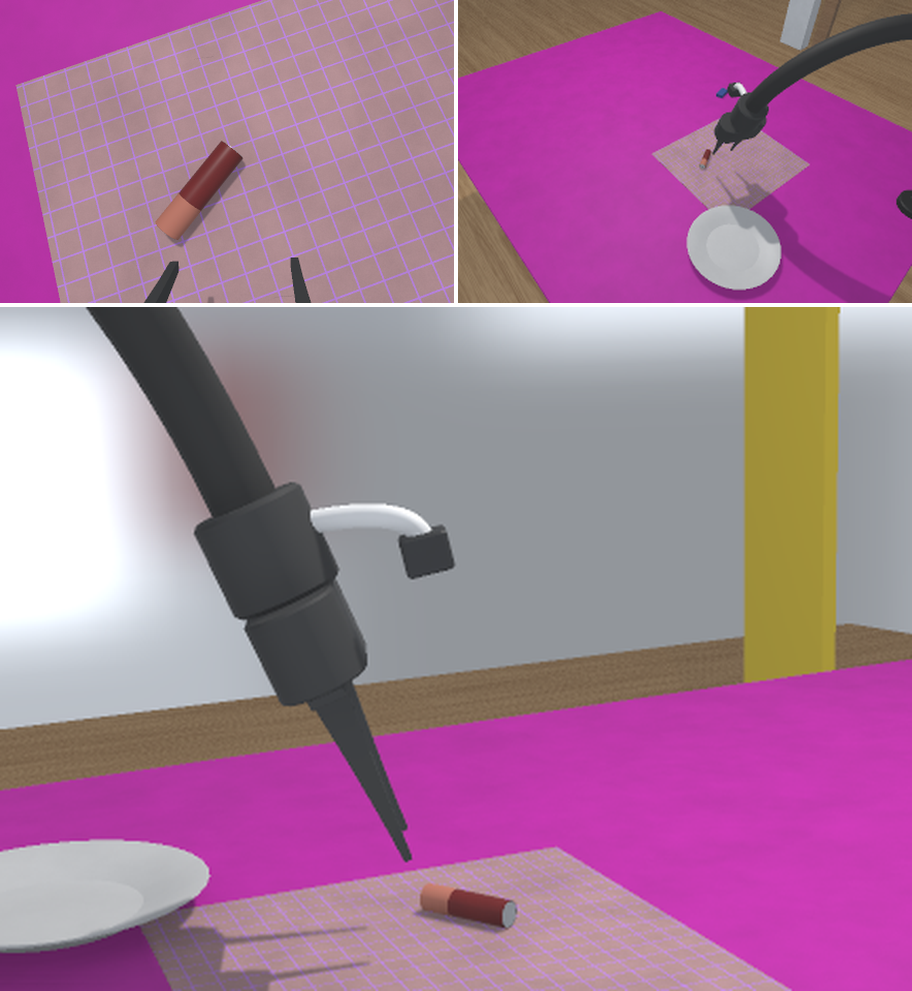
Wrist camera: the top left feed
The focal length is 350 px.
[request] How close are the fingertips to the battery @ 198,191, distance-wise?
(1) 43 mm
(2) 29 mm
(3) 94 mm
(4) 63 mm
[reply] (4)
